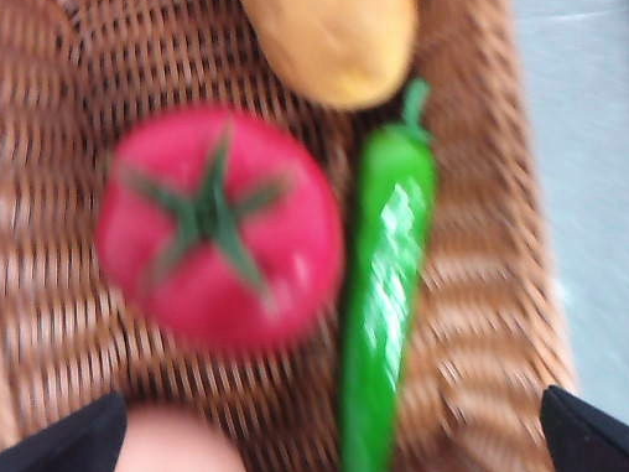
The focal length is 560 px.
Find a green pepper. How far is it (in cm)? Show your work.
Position in the image: (381, 294)
Edge pixels: (342, 317), (410, 325)
Apparent size = √((410 − 342)² + (325 − 317)²) = 68 px
Real size ≈ 2.7 cm
Depth = focal length × real size ÷ apparent size = 560 × 2.7 ÷ 68 = 22.2 cm
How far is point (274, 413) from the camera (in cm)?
24.6
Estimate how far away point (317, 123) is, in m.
0.239
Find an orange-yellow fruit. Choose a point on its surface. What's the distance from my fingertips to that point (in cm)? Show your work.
Where the fingertips would meet: pixel (340, 404), depth ≈ 12.3 cm
Orange-yellow fruit: pixel (329, 31), depth ≈ 18.9 cm
Forward = object depth − fingertip depth = 18.9 − 12.3 = 6.6 cm
Right of the fingertips ≈ -0.3 cm
Down from the fingertips ≈ -10.9 cm
Total distance = √(forward² + right² + down²) = √(6.6² + (-0.3)² + (-10.9)²) = 12.7 cm
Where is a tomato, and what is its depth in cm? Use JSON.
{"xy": [218, 229], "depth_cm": 16.9}
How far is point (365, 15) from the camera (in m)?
0.187
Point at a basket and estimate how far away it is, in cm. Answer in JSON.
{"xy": [474, 280], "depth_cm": 21.3}
